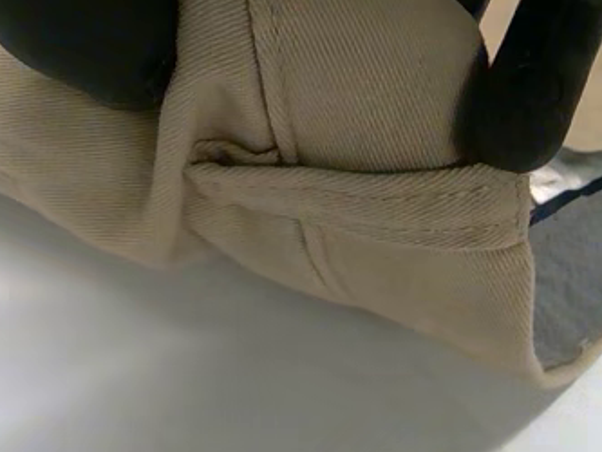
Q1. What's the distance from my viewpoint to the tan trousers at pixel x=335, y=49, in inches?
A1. Looks like 4.0 inches.

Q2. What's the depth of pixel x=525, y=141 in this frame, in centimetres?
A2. The depth is 10.6 centimetres.

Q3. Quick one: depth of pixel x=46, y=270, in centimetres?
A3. Roughly 16.7 centimetres.

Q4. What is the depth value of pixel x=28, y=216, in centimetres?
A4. I'd say 17.5 centimetres.

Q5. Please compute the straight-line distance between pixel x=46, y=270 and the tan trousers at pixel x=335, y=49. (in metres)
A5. I'd say 0.098 metres.

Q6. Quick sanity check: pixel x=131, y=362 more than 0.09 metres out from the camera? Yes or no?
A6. yes

